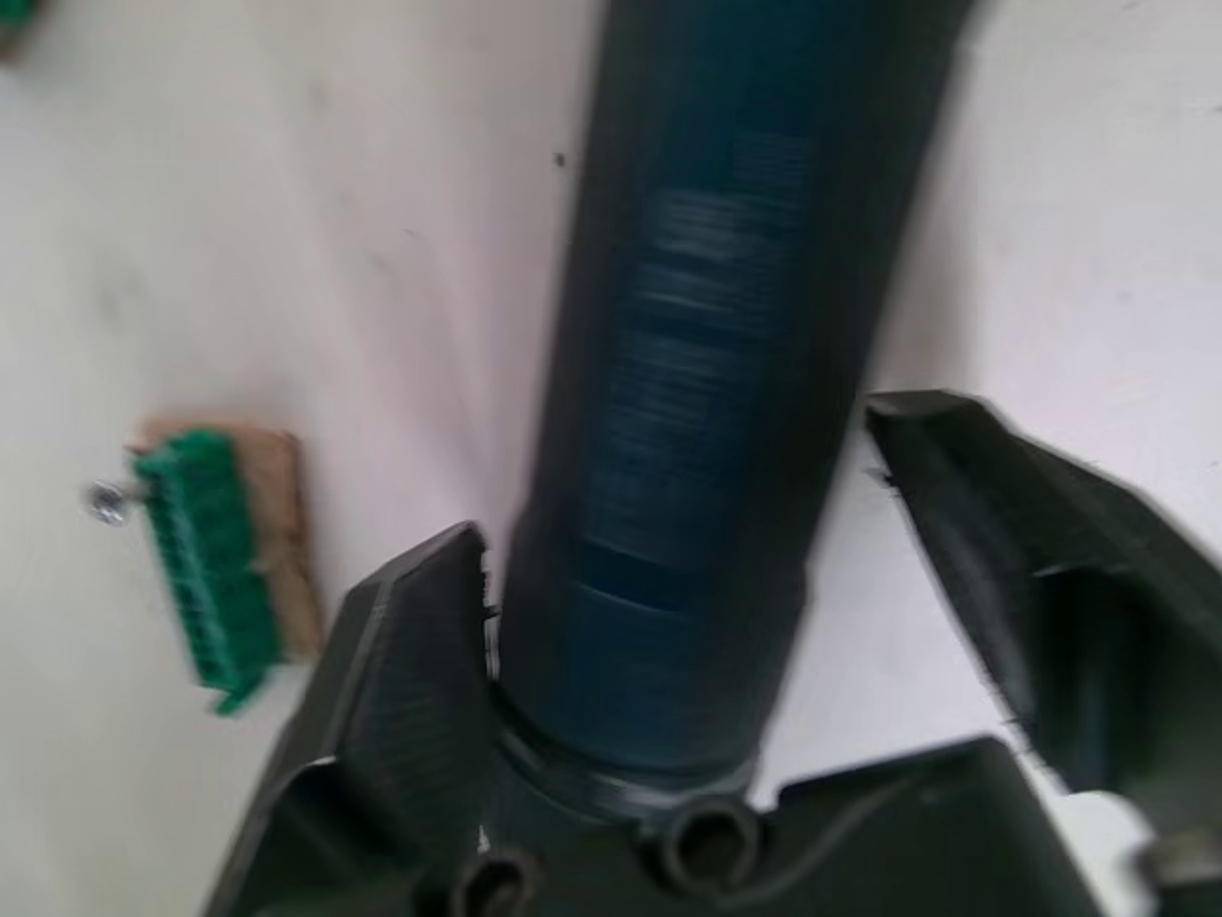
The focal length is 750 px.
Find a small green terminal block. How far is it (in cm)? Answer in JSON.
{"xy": [188, 476], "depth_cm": 12.8}
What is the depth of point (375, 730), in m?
0.069
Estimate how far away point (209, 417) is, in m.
0.137
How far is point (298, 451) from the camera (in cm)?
13.5
